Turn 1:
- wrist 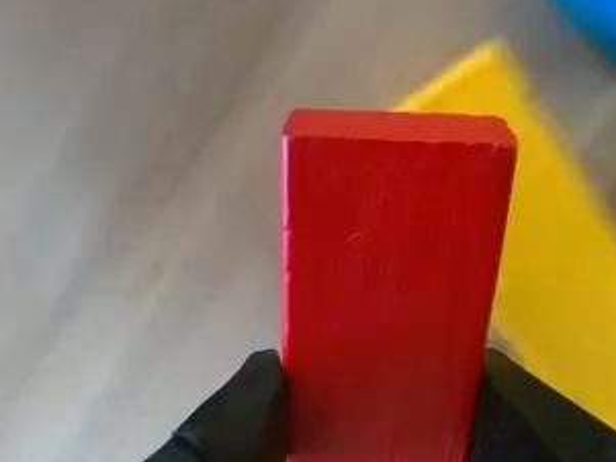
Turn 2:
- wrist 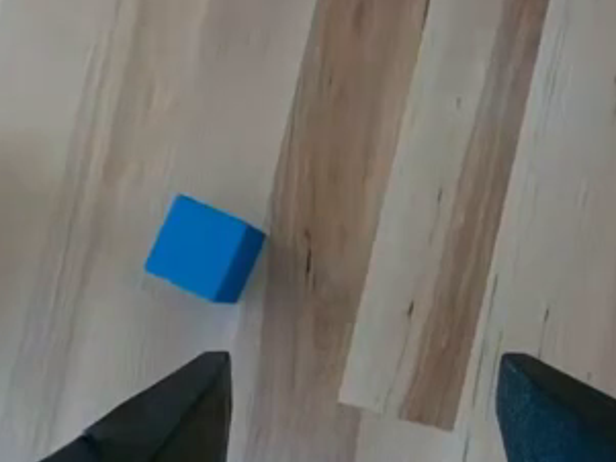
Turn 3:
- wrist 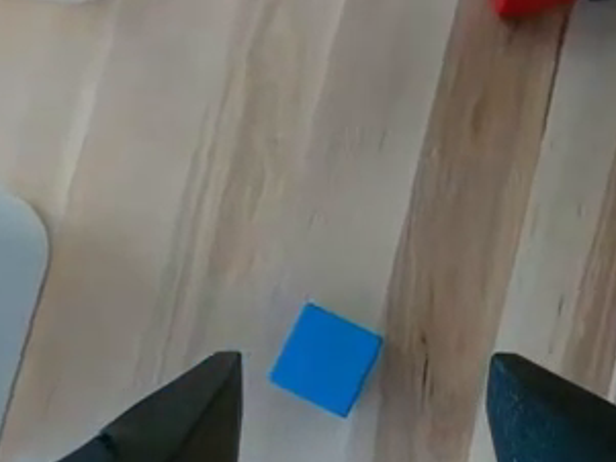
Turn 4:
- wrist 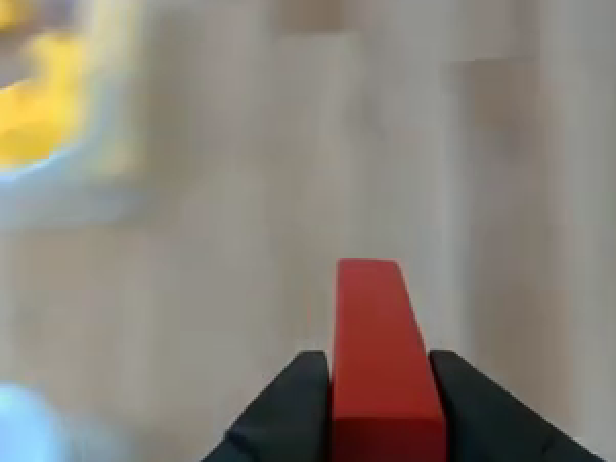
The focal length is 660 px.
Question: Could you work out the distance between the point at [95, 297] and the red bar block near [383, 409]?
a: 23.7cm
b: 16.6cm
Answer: a

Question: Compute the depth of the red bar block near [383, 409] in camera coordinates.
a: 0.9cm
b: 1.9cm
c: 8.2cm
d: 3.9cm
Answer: c

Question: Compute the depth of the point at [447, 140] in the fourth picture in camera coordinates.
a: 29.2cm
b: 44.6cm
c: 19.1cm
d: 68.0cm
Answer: a

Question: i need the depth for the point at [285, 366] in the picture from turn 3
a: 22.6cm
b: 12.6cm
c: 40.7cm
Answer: a

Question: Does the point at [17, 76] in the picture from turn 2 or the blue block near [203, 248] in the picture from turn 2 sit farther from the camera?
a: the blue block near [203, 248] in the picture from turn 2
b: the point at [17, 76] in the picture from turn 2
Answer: b

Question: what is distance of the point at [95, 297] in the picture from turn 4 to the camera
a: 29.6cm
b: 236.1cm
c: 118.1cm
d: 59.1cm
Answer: a

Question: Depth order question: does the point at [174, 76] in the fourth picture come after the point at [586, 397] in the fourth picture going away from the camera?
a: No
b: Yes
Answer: b

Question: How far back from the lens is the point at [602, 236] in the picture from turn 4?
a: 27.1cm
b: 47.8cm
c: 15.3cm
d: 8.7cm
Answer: a

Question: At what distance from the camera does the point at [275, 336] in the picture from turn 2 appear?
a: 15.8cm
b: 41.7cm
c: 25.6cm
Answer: c

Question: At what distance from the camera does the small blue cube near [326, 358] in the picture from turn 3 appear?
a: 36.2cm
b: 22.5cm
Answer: b

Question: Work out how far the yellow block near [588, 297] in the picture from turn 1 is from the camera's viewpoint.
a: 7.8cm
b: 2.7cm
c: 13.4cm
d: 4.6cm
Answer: c

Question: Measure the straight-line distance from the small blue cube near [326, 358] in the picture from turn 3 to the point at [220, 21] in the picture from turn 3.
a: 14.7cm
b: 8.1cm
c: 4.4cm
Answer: a

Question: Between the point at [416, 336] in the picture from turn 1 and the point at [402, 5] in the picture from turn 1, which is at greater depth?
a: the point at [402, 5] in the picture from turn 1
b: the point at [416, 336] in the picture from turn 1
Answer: a

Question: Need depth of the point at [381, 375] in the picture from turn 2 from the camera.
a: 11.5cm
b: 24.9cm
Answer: b

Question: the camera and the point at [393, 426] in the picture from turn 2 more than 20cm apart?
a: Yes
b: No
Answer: a

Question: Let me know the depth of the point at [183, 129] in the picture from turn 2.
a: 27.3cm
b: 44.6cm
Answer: a

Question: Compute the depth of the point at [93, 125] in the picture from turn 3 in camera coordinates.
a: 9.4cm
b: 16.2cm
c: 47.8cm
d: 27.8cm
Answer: d

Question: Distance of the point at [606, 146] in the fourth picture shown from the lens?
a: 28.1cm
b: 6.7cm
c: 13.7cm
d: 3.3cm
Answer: a

